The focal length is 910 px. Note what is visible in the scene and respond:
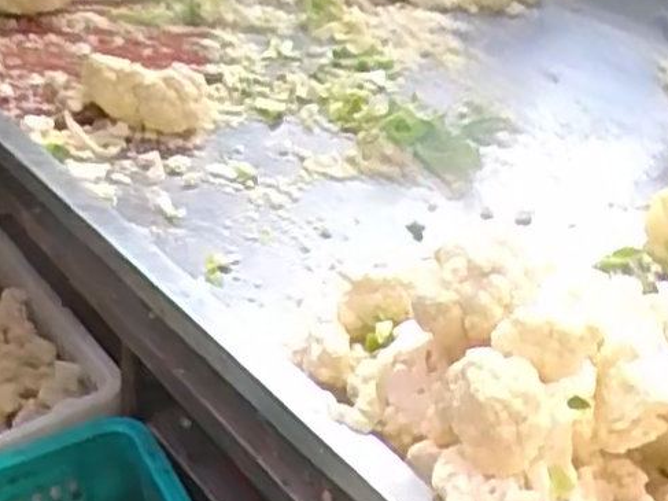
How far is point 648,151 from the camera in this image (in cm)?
109.4

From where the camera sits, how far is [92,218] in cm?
76.3

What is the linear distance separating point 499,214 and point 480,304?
1.410 feet

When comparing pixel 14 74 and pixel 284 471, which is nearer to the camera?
pixel 284 471

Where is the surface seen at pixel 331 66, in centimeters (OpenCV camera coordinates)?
(-0.3, -24.2, 120.1)

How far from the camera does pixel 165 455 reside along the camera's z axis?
79.3cm

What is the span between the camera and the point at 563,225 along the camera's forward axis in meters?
0.94

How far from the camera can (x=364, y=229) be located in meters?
0.94

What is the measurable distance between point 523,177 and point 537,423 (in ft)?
1.86

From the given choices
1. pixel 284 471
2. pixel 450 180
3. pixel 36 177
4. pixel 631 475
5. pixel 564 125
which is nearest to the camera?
pixel 631 475

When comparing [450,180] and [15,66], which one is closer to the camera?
[450,180]

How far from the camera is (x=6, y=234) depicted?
3.547 feet

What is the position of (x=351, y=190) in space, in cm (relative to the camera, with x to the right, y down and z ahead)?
(2.0, -6.7, 100.8)

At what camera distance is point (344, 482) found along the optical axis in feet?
1.83

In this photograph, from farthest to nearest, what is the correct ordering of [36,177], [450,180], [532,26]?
[532,26]
[450,180]
[36,177]

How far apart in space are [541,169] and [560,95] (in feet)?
0.78

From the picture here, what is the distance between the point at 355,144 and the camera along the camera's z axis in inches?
41.58

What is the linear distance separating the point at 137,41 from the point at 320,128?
0.32m

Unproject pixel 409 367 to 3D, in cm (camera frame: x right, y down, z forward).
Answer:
(5.0, 7.7, 59.8)

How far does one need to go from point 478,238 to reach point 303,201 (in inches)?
7.38

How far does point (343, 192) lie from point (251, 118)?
19.7cm

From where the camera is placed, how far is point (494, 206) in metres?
0.97

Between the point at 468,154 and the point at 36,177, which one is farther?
the point at 468,154
